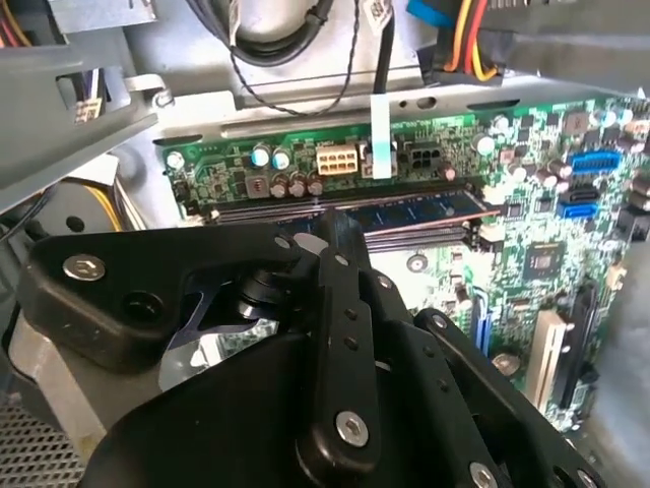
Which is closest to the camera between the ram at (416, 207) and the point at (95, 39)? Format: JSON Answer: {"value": "point at (95, 39)"}
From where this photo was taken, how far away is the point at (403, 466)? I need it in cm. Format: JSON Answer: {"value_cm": 6.6}
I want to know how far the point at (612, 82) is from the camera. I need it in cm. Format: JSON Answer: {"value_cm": 9.3}
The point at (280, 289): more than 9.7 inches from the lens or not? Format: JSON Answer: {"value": false}
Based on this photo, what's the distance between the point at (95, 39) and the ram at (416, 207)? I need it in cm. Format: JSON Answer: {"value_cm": 14.8}
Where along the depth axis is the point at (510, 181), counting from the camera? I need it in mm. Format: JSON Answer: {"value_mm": 203}
